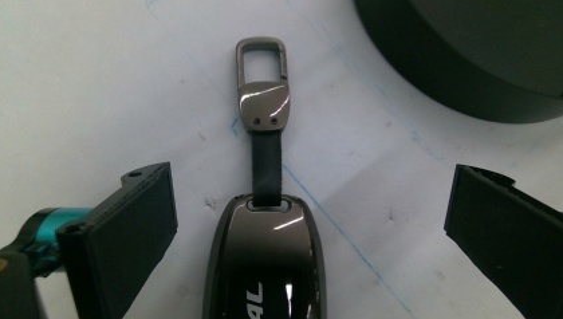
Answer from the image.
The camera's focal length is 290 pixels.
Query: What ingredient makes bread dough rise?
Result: Yeast
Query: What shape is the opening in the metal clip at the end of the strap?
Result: Roughly rectangular
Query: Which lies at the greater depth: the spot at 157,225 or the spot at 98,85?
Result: the spot at 98,85
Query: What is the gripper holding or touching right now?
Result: The gripper isn't holding anything; its jaws are open.
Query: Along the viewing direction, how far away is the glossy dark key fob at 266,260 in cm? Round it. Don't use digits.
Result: ten centimetres
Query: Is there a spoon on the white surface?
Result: No, there is no spoon in view.
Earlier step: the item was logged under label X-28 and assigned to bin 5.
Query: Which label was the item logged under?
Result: The item was logged under label X-28.
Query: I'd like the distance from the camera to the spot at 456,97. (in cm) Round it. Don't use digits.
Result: twelve centimetres
